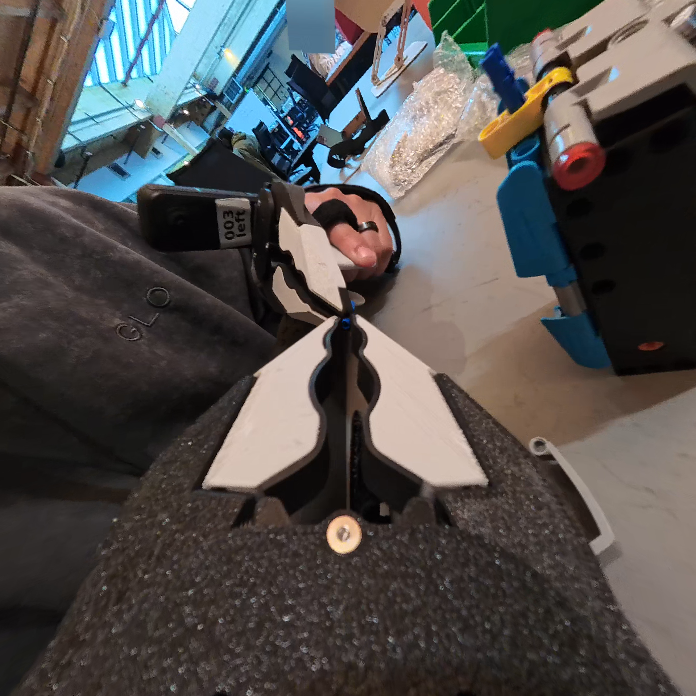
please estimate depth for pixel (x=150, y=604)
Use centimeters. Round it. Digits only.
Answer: 4
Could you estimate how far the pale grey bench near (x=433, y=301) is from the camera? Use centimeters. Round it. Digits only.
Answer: 23
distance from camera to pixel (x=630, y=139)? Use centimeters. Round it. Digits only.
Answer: 6
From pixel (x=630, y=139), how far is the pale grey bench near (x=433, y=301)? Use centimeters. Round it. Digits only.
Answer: 17
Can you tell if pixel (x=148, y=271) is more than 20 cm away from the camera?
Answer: Yes
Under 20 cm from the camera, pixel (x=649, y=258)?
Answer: Yes
